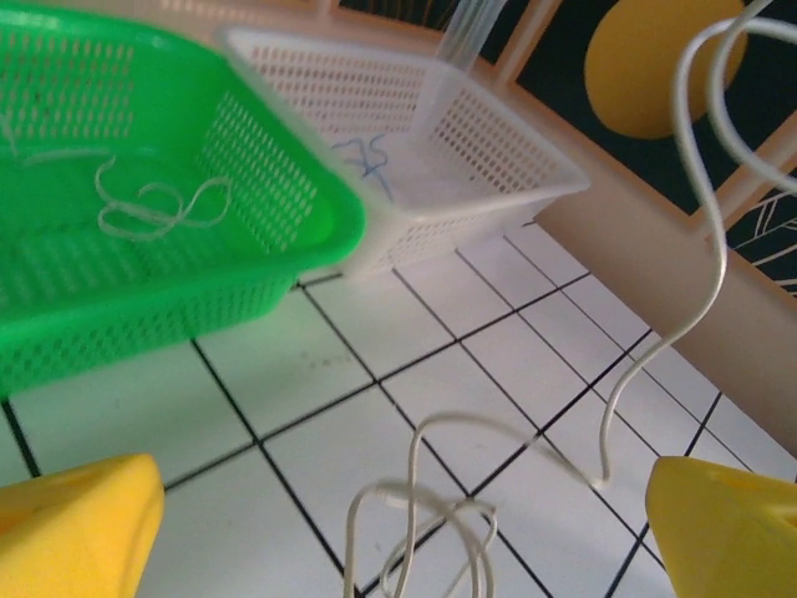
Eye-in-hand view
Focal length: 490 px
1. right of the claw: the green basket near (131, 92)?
No
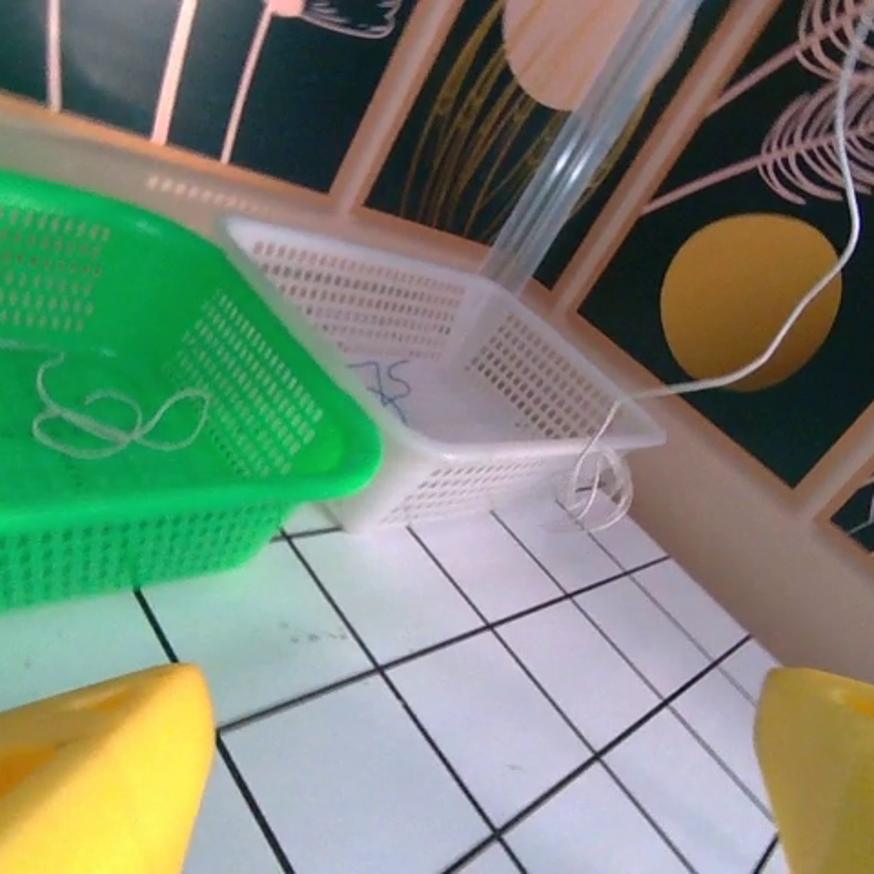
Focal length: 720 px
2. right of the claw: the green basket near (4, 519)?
No
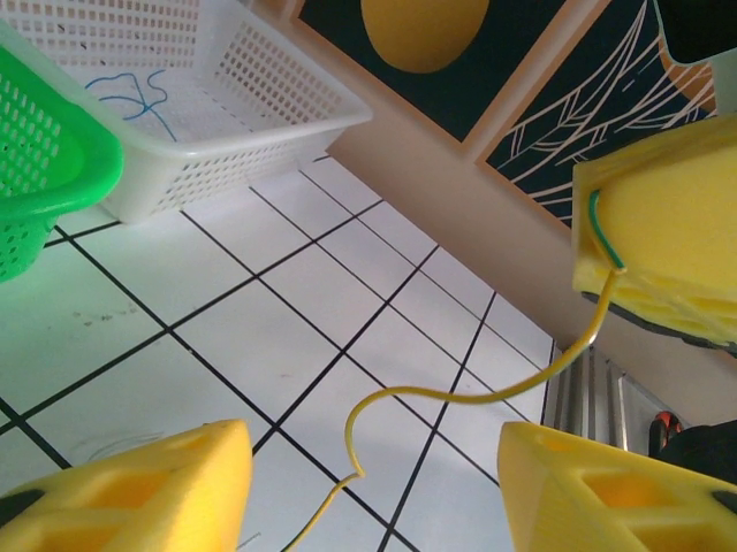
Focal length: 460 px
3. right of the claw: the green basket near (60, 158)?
No
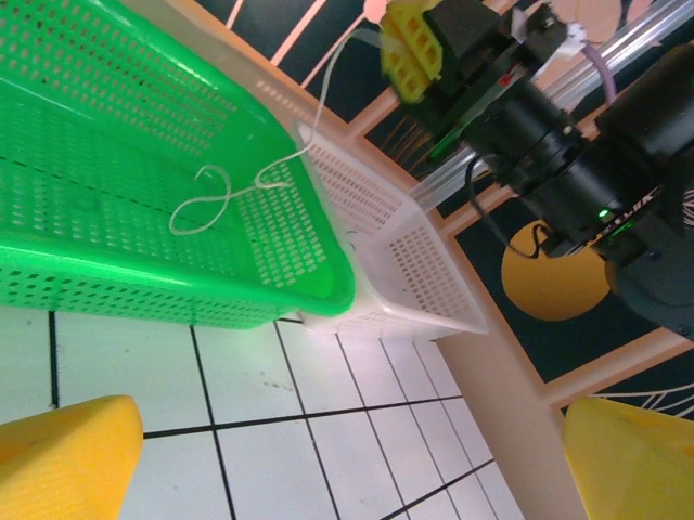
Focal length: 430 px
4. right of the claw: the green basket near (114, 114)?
No
